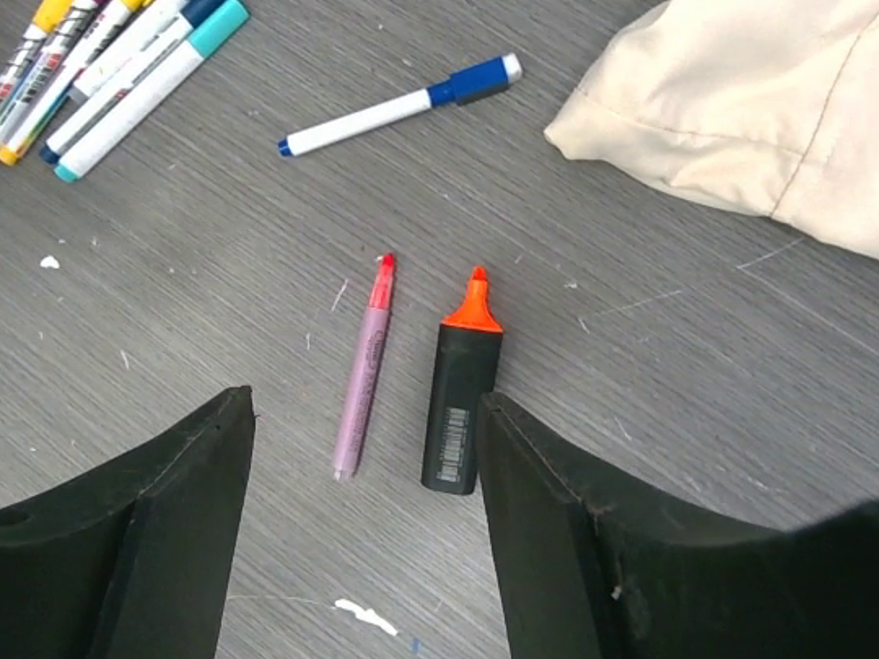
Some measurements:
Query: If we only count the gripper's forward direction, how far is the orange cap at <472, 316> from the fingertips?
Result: 97 millimetres or so.
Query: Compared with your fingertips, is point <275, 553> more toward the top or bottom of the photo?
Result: Point <275, 553> is closer to the bottom edge than the fingertips.
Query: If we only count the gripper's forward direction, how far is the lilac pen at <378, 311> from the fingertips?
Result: 108 millimetres or so.
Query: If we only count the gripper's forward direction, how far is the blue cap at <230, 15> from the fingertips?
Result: 223 millimetres or so.
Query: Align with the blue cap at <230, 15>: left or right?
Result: Left, no doubt.
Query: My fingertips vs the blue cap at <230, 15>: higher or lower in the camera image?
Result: In the camera image, the fingertips appear lower than the blue cap at <230, 15>.
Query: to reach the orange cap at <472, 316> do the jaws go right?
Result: yes
